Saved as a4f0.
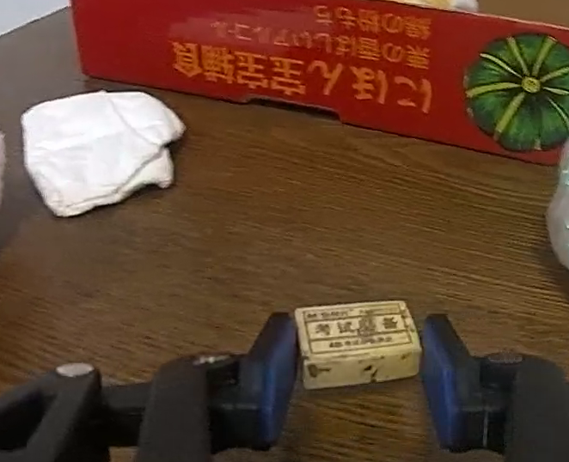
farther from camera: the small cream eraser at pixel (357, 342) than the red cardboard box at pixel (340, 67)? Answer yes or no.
no

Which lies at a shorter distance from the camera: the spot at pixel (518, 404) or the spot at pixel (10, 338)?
the spot at pixel (518, 404)

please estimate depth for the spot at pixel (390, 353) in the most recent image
approx. 14.7 cm

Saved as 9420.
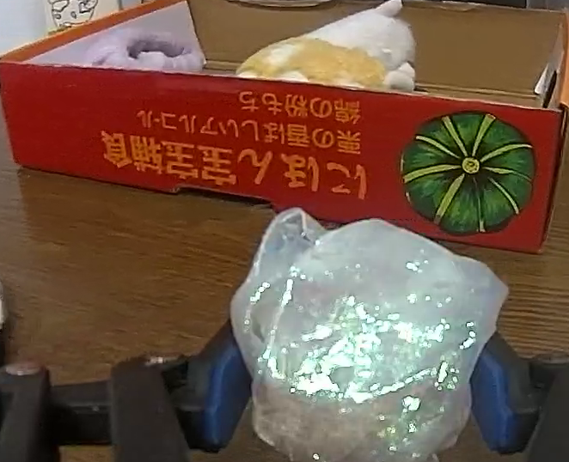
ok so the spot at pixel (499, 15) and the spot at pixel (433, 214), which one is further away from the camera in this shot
the spot at pixel (499, 15)

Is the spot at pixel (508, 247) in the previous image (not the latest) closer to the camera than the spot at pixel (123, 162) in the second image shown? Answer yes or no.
yes

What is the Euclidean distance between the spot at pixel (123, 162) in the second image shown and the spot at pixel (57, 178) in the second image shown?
approx. 5.9 cm

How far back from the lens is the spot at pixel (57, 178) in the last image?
approx. 37.6 cm

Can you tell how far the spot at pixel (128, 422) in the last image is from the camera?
approx. 8.1 cm

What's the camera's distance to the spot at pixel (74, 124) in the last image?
approx. 34.8 cm

